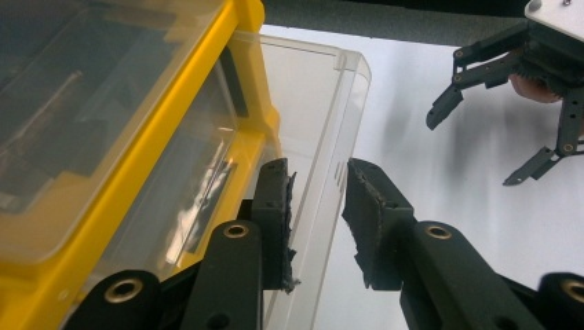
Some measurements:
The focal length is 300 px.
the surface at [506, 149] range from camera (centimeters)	33
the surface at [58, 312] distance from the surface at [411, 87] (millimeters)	397
